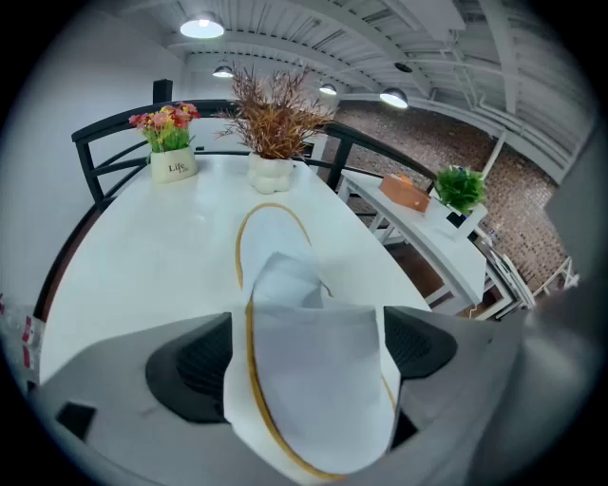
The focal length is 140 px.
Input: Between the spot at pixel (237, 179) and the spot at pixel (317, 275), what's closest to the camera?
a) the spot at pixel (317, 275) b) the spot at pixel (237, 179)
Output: a) the spot at pixel (317, 275)
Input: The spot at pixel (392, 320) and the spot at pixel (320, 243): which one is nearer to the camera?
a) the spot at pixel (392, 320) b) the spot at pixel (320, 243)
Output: a) the spot at pixel (392, 320)
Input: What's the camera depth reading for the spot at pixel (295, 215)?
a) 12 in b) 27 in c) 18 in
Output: a) 12 in
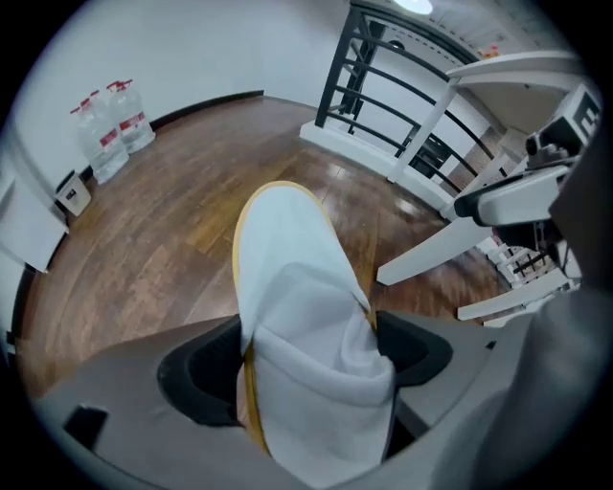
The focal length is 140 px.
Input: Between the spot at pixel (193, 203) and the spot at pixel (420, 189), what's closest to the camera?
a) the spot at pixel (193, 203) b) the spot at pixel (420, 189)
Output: a) the spot at pixel (193, 203)
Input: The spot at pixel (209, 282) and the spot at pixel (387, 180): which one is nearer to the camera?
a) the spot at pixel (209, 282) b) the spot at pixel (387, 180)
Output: a) the spot at pixel (209, 282)
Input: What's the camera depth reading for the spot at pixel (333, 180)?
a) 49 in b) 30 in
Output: b) 30 in
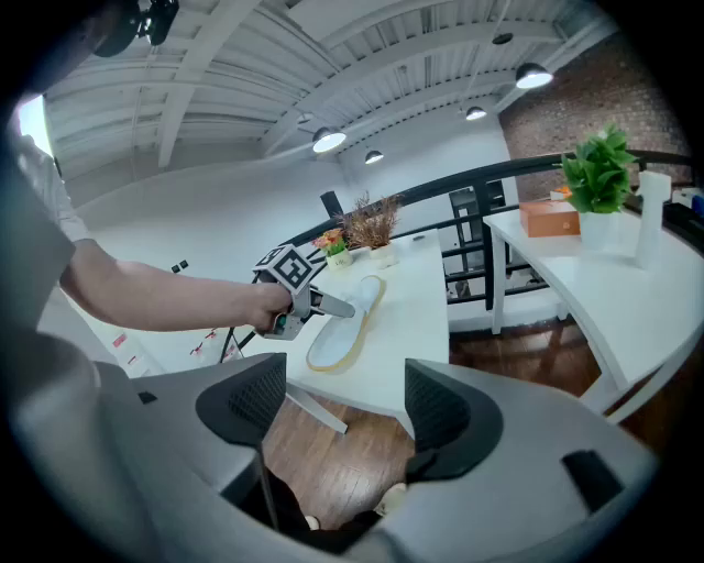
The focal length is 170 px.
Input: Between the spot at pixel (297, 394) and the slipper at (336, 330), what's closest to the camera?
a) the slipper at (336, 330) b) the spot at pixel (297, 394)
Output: a) the slipper at (336, 330)
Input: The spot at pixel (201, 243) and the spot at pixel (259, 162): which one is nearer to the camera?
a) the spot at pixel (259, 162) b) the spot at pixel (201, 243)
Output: b) the spot at pixel (201, 243)
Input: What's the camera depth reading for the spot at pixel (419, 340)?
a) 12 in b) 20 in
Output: a) 12 in
